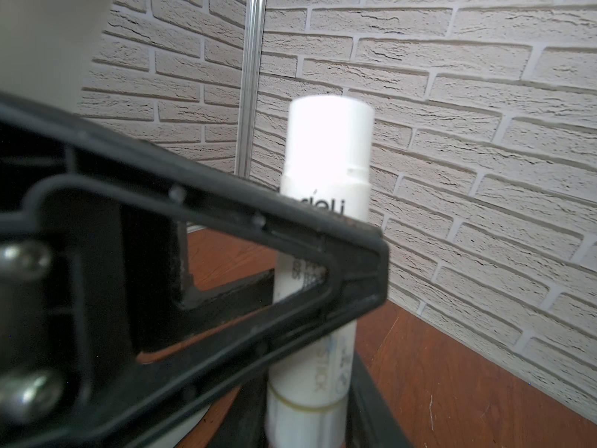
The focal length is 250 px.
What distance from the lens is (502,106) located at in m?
0.407

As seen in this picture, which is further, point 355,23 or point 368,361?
point 355,23

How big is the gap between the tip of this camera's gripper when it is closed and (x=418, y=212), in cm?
50.8

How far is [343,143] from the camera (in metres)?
0.060

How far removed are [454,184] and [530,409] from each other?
36.3 cm

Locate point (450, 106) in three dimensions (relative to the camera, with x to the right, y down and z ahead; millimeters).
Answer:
(281, -203, 452)

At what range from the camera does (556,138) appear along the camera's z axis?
376 millimetres

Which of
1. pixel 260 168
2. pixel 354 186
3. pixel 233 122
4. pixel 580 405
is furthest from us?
pixel 260 168

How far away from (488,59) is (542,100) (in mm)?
104

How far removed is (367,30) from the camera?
20.05 inches

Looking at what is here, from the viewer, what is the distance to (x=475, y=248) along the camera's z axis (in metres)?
0.479

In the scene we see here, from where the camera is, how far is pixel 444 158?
477 mm

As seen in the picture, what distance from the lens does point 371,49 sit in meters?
0.514

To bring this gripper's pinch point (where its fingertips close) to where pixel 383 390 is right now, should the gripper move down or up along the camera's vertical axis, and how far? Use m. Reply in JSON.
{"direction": "down", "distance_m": 0.186}

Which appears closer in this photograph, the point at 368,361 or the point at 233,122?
the point at 368,361

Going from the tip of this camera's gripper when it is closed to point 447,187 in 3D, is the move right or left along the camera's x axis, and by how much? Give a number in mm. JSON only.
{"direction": "right", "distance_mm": 293}

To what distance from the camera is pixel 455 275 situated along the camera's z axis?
0.511m

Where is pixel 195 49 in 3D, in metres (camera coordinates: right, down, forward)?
(-0.238, -0.381, 0.586)

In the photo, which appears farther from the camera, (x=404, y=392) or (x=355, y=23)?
(x=355, y=23)

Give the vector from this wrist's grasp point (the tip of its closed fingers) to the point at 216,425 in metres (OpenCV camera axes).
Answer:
(-0.099, 0.176, 0.212)

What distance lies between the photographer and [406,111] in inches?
19.68

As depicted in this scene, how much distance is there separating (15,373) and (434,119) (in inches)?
22.43

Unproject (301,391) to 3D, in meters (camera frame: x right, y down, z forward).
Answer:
(0.001, 0.041, 0.066)

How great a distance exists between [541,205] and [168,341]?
1.819ft

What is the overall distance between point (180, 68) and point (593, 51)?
0.730 m

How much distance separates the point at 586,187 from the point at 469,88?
0.229 meters

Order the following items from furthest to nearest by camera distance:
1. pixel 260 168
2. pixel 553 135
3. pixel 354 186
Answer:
pixel 260 168 > pixel 553 135 > pixel 354 186
